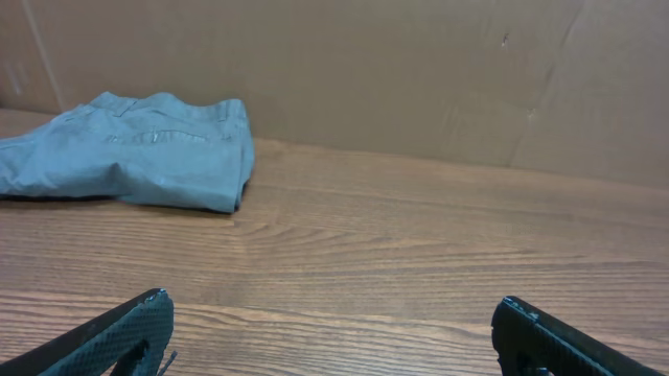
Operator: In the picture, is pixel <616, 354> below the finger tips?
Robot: Yes.
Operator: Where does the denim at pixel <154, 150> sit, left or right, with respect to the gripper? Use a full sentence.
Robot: The denim at pixel <154, 150> lies to the gripper's left.
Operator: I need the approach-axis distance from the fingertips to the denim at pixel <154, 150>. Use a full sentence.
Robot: Only counting the approach direction, the denim at pixel <154, 150> is forward of the fingertip plane by 331 mm.
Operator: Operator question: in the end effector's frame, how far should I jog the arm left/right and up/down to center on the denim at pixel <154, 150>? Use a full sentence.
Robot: In the tool frame, pointing the fingers straight at the denim at pixel <154, 150> calls for a shift of 229 mm left and 72 mm down.
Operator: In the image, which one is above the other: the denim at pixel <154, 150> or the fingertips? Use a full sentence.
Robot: The denim at pixel <154, 150> appears above the fingertips in the image.
